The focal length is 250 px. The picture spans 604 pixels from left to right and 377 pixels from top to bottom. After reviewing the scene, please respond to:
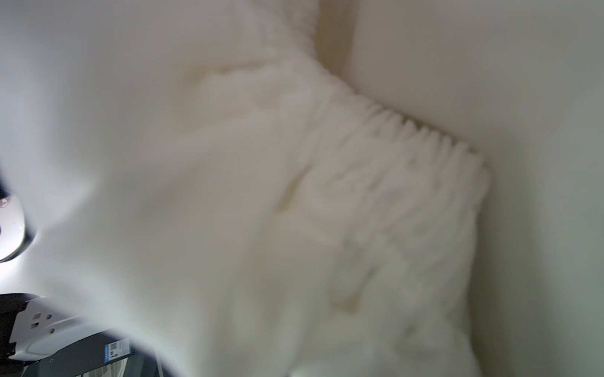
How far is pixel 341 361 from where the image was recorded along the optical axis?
0.205 ft

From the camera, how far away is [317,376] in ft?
0.205

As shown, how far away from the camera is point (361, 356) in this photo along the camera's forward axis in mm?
62

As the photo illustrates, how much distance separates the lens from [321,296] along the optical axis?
66 mm

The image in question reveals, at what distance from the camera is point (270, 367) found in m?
0.065

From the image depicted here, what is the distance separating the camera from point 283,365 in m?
0.065
